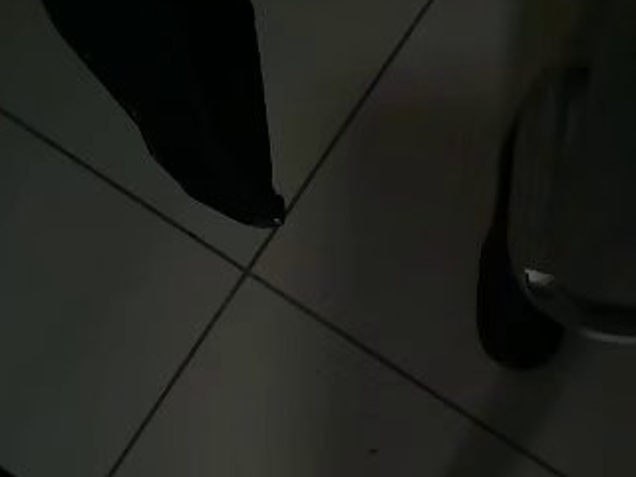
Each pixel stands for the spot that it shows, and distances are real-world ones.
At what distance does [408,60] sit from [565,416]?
0.327 m

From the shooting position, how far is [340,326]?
663 millimetres

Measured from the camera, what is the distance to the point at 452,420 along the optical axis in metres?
0.633

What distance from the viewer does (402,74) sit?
68.5 cm

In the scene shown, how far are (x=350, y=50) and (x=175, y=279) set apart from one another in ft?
0.805

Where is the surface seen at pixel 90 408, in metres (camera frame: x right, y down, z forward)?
(-0.189, 0.144, 0.692)

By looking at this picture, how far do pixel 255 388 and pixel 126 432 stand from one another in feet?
0.378

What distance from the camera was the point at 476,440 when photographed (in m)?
0.627

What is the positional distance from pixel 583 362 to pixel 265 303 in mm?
269

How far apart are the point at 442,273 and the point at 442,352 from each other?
66 mm

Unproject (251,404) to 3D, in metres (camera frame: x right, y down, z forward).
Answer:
(-0.055, 0.139, 0.667)

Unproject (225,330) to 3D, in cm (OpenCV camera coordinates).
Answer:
(-7.6, 7.9, 68.1)

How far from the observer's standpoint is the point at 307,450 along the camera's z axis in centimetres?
65.2

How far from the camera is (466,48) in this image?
0.678m

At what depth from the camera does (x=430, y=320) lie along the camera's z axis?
64.9cm

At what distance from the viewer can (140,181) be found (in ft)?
2.352

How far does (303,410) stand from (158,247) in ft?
0.612

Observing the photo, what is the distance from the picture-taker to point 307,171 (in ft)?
2.263
